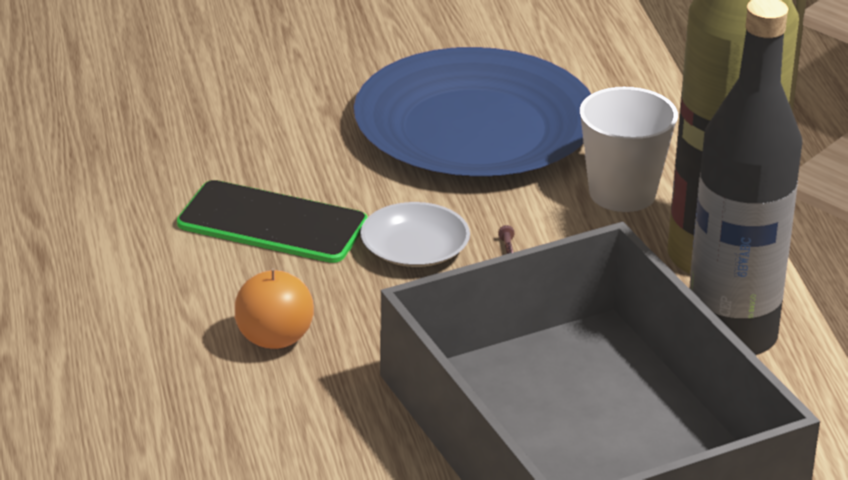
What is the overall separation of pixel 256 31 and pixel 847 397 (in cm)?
75.1

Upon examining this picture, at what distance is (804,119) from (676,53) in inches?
9.81

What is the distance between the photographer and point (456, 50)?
7.539 ft

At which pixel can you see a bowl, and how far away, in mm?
[415,234], 2078 mm

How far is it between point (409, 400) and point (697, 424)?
0.22 meters

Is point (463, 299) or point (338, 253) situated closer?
point (463, 299)

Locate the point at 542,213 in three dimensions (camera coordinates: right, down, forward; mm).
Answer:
(104, -23, 2114)

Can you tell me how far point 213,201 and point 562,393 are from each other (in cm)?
38.8

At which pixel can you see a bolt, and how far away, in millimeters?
[506, 237], 2066 millimeters

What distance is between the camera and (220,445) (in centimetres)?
184.9

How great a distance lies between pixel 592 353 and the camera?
6.384 ft

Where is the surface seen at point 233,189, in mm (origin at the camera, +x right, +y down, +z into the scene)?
(-167, -44, 2123)

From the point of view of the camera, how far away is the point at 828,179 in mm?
3339

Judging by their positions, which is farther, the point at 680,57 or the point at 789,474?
the point at 680,57

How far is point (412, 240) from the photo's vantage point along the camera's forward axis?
6.792 feet

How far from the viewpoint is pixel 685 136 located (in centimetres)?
198.2

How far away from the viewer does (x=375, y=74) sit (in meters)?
2.26

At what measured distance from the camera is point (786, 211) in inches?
74.08

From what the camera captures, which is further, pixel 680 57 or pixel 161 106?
pixel 680 57
